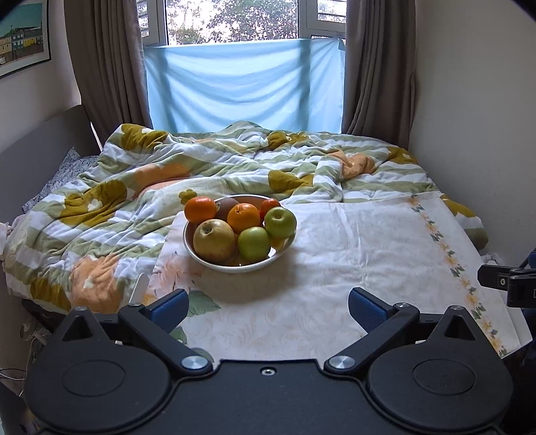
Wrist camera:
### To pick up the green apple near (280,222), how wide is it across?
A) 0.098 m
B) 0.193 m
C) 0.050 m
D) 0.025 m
C) 0.050 m

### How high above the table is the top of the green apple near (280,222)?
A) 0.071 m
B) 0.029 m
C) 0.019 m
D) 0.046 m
A) 0.071 m

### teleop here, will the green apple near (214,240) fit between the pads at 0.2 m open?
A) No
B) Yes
B) Yes

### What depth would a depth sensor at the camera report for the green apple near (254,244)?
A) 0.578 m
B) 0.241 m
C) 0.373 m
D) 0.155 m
C) 0.373 m

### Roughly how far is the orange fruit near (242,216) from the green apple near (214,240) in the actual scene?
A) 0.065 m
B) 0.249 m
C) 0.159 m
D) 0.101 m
A) 0.065 m

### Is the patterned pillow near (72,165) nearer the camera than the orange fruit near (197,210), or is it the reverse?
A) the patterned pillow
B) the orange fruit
B) the orange fruit

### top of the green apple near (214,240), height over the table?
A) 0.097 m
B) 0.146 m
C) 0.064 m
C) 0.064 m

